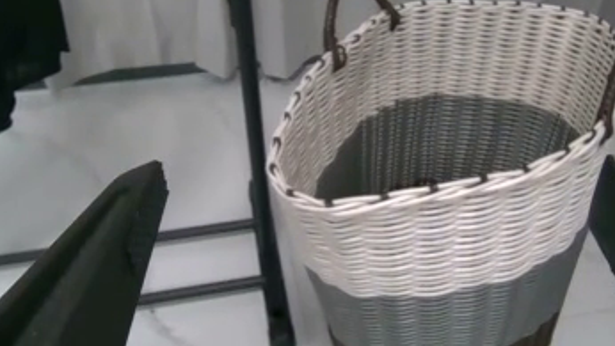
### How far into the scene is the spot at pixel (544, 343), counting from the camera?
About 72.9 centimetres.

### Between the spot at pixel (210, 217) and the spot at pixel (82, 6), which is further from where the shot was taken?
The spot at pixel (82, 6) is the more distant one.

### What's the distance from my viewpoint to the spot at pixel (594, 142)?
It's roughly 49.0 centimetres from the lens.

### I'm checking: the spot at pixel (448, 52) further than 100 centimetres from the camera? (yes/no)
No

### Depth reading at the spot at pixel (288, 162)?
Estimated at 55.6 centimetres.

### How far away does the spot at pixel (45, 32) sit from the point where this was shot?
Roughly 79.3 centimetres from the viewpoint.

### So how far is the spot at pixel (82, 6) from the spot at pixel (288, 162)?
roughly 108.8 centimetres

